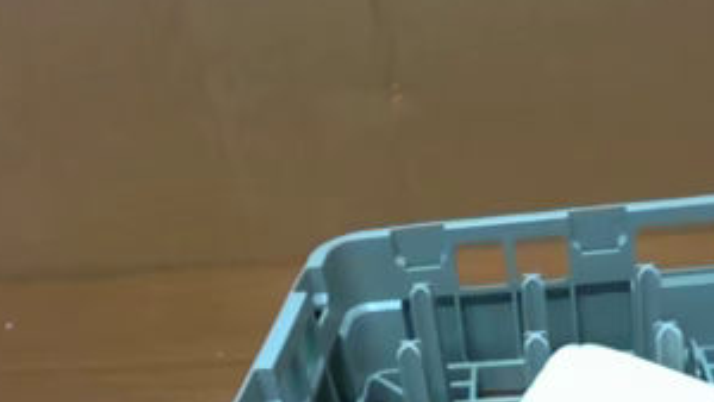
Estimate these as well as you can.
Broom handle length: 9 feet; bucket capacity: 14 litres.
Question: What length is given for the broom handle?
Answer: 9 feet

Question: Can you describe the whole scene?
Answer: A blue-grey plastic rack with upright pegs sits in the lower right, with a smooth white item partly visible inside it. Behind and to the left are plain brown surfaces with a few small specks. The picture is slightly blurry, and the rack is cut off by the edges.

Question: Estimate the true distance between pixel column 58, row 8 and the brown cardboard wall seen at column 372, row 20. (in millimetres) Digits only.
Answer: 252

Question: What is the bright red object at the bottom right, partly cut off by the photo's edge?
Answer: It's white, not red.

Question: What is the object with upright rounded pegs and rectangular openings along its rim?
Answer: It is a plastic rack, like the kind used to hold dishes.

